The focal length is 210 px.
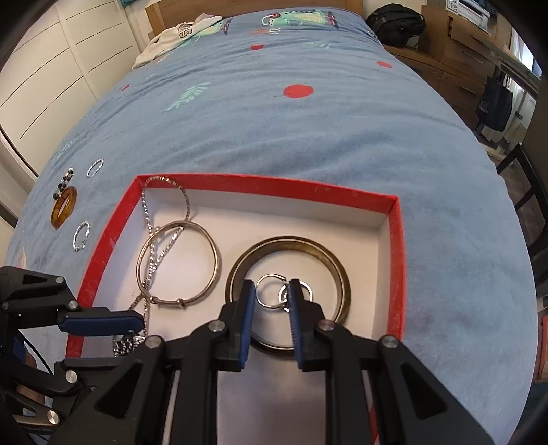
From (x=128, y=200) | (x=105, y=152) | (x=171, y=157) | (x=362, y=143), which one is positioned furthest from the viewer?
(x=105, y=152)

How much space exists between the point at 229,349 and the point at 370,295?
9.0 cm

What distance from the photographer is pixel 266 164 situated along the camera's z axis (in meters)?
0.18

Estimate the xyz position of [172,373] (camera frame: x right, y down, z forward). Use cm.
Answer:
(-3.8, 5.6, 6.1)

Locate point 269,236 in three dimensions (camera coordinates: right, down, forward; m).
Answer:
(-0.001, 0.004, 0.147)

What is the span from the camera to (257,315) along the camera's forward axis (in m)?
0.12

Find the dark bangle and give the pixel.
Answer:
[288, 244]

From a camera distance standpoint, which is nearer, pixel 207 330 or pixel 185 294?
pixel 207 330

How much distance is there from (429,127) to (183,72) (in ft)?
1.88

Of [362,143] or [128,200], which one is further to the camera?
[362,143]

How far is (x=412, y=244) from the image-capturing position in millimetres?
122

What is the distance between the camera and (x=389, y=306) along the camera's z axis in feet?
0.30

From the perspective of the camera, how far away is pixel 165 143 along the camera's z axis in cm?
22.9

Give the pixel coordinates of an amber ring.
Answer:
(63, 207)

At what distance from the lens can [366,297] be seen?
0.12m

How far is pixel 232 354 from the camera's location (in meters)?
0.07

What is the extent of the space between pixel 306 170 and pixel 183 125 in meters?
0.19

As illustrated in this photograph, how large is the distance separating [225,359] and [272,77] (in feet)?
1.27

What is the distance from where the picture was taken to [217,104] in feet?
0.86
